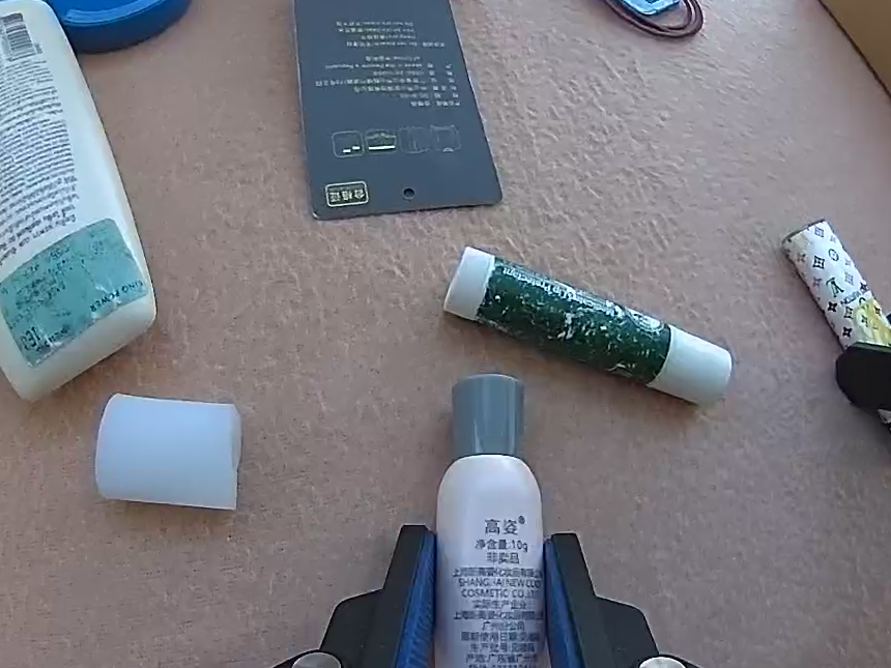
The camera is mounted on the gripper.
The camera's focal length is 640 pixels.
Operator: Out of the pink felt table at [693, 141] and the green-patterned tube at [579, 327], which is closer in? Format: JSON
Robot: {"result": "green-patterned tube"}
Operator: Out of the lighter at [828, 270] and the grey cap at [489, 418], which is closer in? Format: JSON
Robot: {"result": "grey cap"}
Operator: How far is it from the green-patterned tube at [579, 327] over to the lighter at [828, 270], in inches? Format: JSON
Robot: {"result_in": 3.7}
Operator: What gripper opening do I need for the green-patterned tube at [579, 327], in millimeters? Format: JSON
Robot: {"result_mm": 15}
